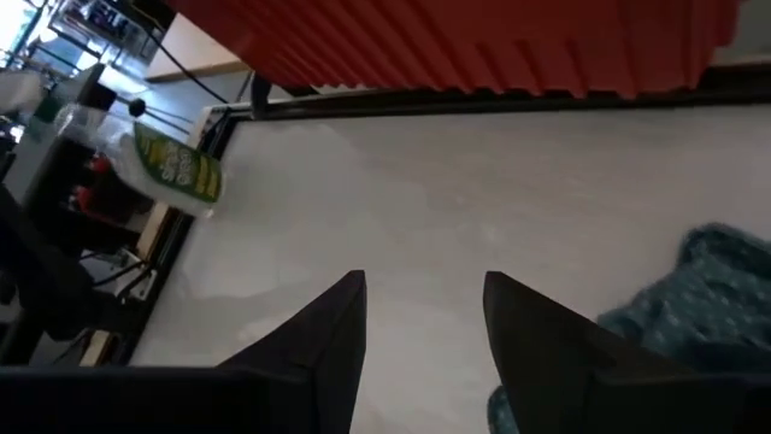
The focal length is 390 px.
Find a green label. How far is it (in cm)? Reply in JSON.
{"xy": [169, 157], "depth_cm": 51.5}
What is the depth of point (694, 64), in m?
0.230
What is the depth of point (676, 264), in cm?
24.5
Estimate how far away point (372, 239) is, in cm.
40.2
